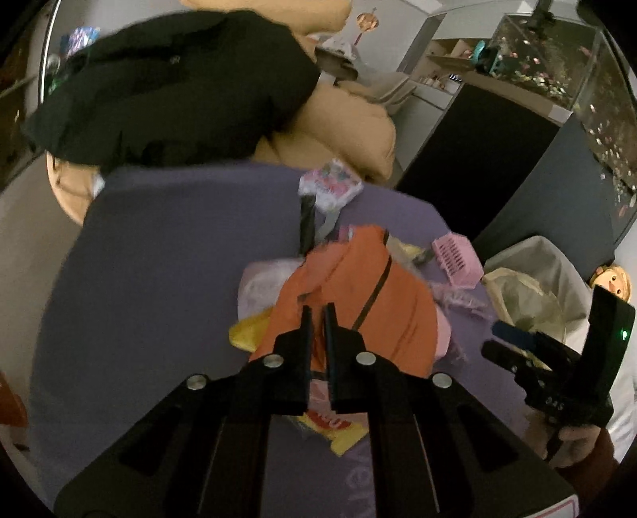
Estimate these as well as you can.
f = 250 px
Input: I need to know: is the orange packet at x=358, y=302 nearer the camera than the spot at pixel x=385, y=250 is? Return a boolean.
Output: True
Input: Is it the spot at pixel x=346, y=140 or the spot at pixel x=467, y=118 that's closer to the camera? Use a full sentence.
Output: Measured from the camera, the closer of the spot at pixel x=346, y=140 and the spot at pixel x=467, y=118 is the spot at pixel x=346, y=140.
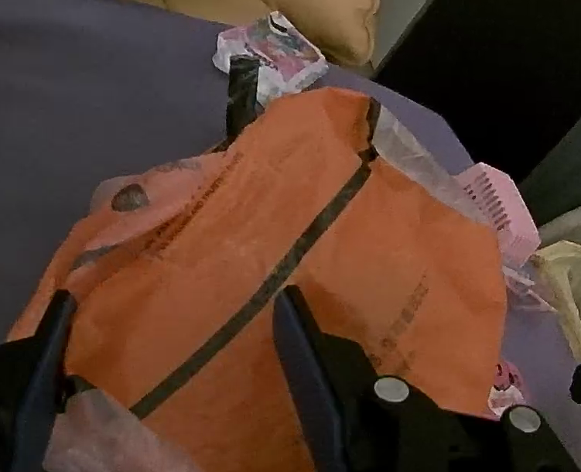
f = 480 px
Input: I need to know: is the orange plastic bag at x=256, y=282 nearer the camera than the spot at pixel x=427, y=136 is? Return a boolean.
Output: True
Input: Is it the spot at pixel x=162, y=410 or the spot at pixel x=145, y=18 that's closer to the camera? Use a full sentence.
Output: Measured from the camera, the closer of the spot at pixel x=162, y=410 and the spot at pixel x=145, y=18 is the spot at pixel x=162, y=410.
